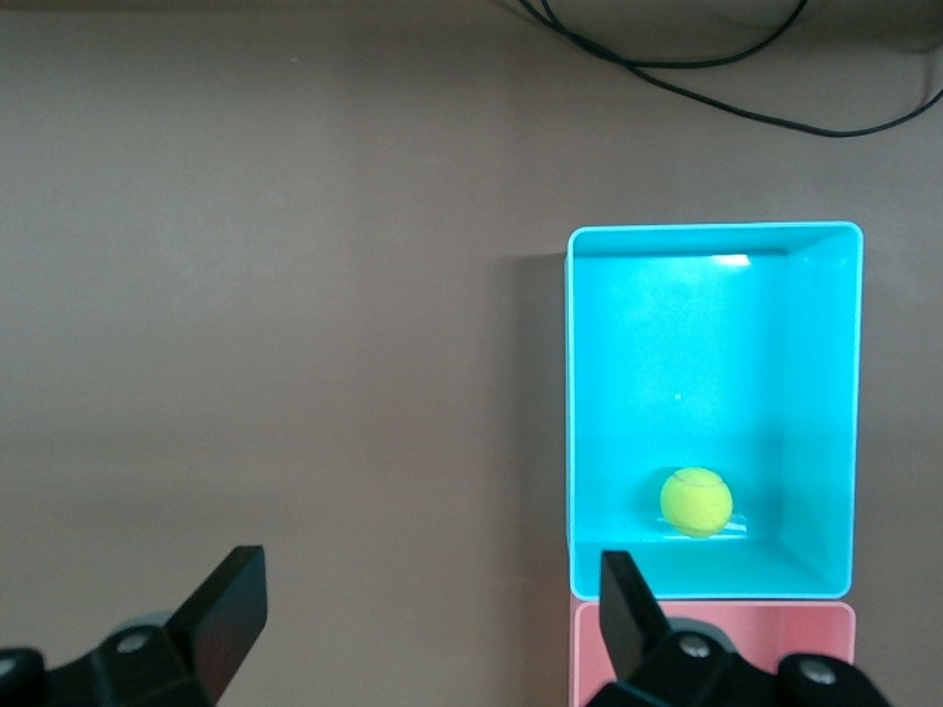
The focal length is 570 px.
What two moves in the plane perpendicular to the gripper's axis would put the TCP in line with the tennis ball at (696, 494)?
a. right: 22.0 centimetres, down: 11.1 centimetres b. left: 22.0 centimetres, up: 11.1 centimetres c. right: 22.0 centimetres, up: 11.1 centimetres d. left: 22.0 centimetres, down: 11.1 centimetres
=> a. right: 22.0 centimetres, down: 11.1 centimetres
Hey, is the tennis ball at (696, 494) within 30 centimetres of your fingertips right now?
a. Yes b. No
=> b. No
